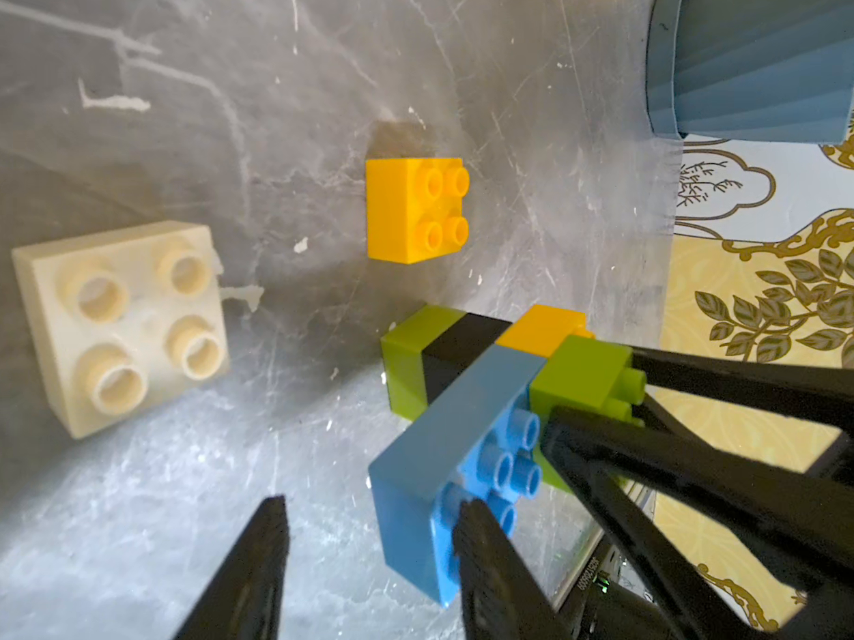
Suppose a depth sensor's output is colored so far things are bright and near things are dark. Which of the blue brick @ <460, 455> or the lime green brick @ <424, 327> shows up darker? the blue brick
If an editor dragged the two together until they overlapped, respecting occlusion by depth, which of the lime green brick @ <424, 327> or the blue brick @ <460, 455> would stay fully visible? the blue brick
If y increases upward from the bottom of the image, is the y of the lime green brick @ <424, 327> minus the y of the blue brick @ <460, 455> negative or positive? positive
